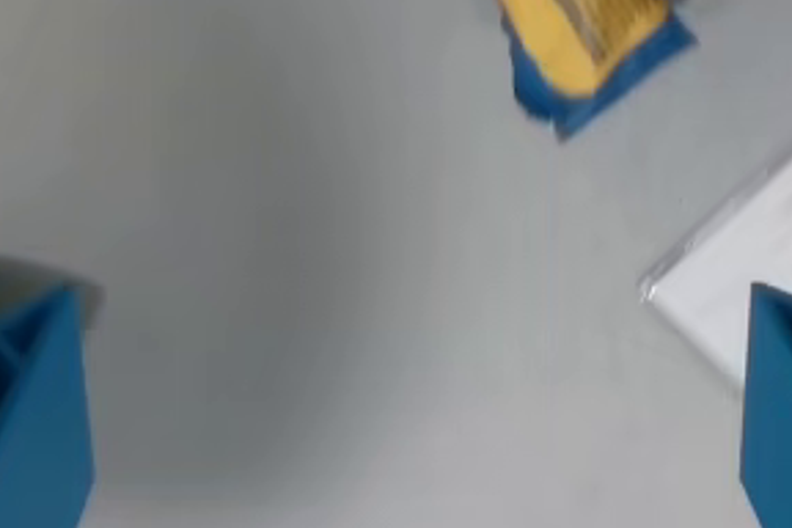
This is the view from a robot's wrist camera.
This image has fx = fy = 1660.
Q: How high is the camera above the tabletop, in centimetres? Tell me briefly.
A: The camera is at 38.3 centimeters.
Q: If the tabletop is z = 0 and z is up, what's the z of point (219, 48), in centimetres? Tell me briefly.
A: Its height is 0.0 centimeters.
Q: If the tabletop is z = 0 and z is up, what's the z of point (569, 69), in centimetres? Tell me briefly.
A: Its height is 2.9 centimeters.
